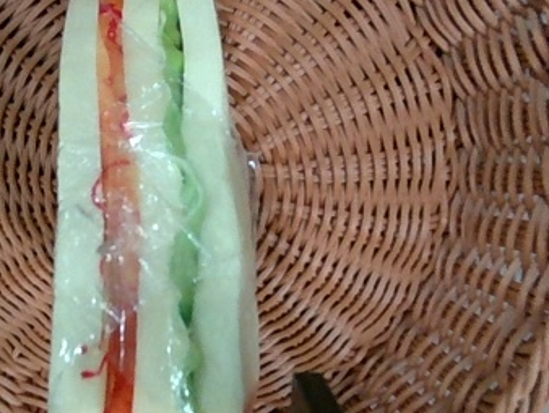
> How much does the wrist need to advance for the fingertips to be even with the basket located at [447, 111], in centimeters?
7.7 cm
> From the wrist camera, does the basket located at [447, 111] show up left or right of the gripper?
right
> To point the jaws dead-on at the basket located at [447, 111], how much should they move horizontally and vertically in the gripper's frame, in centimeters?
right 10.5 cm and up 6.6 cm
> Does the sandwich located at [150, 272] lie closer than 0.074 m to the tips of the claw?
yes
